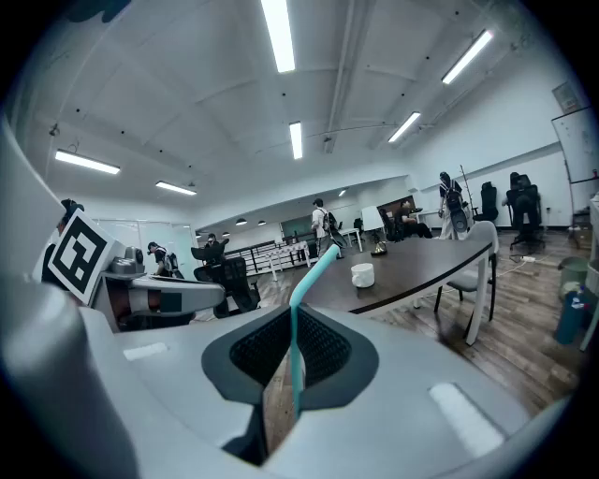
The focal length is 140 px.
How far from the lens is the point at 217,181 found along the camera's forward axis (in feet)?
14.165

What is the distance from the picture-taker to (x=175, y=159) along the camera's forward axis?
277.0cm

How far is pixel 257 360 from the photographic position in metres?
0.065

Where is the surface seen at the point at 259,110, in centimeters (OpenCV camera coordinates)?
(-80.1, -255.9, 227.6)

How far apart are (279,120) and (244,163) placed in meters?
1.904

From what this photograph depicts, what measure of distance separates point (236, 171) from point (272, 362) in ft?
17.094

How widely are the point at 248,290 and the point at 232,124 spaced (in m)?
3.335

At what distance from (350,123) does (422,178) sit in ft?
9.431

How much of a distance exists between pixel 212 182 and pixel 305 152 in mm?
3318

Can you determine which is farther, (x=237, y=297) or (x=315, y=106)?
(x=315, y=106)

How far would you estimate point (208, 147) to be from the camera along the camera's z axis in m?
2.872

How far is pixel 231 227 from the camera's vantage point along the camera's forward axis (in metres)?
5.167

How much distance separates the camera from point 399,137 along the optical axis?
3.462 m

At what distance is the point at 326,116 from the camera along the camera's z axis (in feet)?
8.907

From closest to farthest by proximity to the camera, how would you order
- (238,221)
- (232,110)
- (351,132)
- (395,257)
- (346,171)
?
(395,257) → (232,110) → (351,132) → (346,171) → (238,221)

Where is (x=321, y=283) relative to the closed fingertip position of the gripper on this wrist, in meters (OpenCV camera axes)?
(0.137, 0.220, 0.680)

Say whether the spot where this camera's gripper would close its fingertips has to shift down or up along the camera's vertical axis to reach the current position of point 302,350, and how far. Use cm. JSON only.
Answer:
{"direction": "down", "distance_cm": 3.8}

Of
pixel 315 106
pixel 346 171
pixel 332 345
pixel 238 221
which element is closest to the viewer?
pixel 332 345

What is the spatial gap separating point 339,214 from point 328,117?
3557 mm

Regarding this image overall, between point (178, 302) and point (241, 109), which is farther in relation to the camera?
point (241, 109)

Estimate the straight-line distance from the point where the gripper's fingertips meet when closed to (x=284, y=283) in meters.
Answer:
3.199

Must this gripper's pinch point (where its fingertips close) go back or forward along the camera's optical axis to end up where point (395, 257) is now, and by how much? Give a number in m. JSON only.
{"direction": "forward", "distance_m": 0.709}

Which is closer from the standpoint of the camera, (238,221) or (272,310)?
(272,310)

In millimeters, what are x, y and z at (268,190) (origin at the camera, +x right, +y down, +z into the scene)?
(-981, -1451, 4332)

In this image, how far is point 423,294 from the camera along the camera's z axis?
41.3cm

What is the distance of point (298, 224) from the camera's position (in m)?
5.121

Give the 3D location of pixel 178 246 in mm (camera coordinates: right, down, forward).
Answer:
(-4018, 357, 3866)
